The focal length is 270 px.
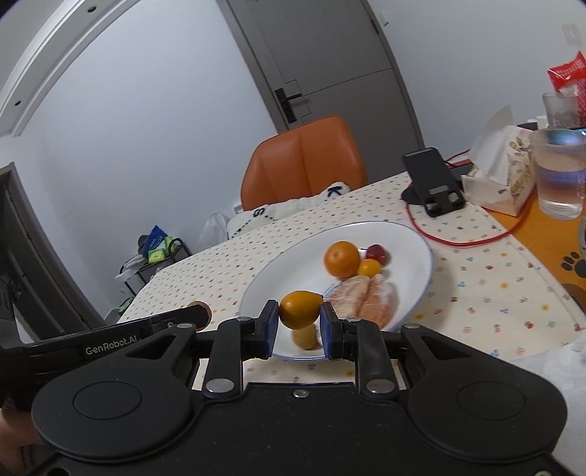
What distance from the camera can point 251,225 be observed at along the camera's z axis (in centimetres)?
87.3

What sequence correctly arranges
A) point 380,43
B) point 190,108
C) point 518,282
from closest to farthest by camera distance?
point 518,282, point 380,43, point 190,108

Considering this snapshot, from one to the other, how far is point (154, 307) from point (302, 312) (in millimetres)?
459

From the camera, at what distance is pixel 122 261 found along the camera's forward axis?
209.0cm

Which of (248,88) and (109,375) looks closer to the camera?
(109,375)

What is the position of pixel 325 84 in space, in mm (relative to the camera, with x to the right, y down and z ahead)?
(144, -975, 1493)

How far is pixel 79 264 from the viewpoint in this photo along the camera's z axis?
2104 millimetres

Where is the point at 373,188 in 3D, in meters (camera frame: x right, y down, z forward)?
(0.145, -0.108, 0.539)

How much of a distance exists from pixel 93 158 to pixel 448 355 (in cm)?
245.5

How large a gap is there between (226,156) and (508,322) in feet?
5.90

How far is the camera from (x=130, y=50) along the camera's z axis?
51.62 inches

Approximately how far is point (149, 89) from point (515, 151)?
6.682 feet

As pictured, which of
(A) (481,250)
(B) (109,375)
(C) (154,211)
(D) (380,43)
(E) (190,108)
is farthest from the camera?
(C) (154,211)

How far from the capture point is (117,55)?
4.306 ft

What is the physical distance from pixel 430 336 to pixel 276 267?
0.28m

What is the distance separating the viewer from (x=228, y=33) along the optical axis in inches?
52.43

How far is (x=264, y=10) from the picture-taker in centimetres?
125.4

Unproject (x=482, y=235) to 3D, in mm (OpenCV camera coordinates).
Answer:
(212, -8, 271)

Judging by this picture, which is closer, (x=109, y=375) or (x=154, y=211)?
(x=109, y=375)

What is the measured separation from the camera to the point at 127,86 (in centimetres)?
143.9

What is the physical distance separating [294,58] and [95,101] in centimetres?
156.1

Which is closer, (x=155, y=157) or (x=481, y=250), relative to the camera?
(x=481, y=250)

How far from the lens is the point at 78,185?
1.75m
